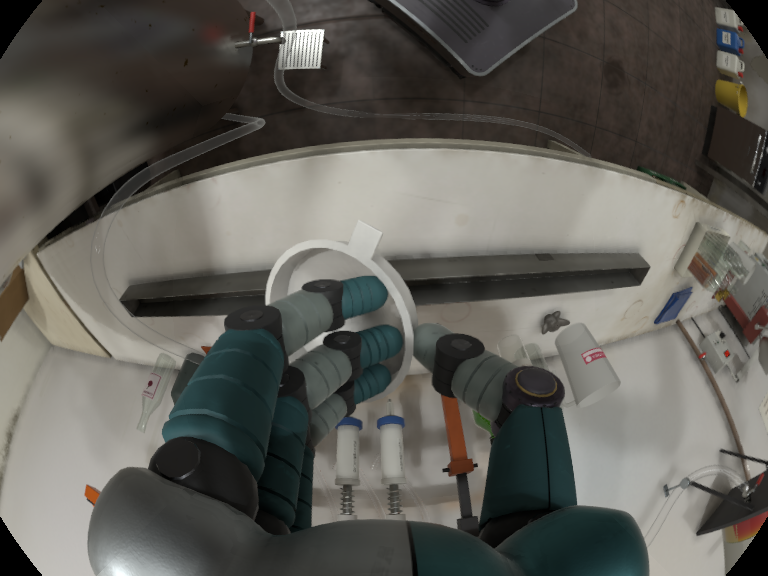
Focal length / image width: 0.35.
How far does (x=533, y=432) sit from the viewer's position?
86mm

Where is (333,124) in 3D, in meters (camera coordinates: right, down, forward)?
(-0.224, -0.726, 1.030)

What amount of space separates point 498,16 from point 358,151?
0.866 m

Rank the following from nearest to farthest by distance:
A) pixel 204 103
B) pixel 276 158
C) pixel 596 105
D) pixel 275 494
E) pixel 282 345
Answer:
pixel 275 494, pixel 282 345, pixel 276 158, pixel 204 103, pixel 596 105

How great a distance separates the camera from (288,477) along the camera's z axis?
0.260ft

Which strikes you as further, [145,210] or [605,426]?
[605,426]

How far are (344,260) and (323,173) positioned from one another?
0.173 m

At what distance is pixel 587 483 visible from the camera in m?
0.400

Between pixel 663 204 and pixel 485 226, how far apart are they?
1.549ft

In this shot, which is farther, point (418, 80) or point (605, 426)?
point (418, 80)

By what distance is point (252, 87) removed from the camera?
0.863 metres

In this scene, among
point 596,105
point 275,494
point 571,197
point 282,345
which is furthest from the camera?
point 596,105

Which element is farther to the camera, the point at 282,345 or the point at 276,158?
the point at 276,158

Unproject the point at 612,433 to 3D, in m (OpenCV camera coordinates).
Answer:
(0.634, 0.404, 0.476)

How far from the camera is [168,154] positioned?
3.260 feet

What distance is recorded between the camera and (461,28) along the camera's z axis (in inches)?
22.15

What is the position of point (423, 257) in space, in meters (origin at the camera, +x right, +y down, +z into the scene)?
(0.065, -0.051, 0.441)

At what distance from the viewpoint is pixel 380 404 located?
63.9cm

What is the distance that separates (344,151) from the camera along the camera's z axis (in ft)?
1.089

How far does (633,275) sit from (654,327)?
1.806 ft

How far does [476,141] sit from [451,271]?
20.5 centimetres

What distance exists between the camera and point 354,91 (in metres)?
0.933

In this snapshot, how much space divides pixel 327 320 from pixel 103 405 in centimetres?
118.9
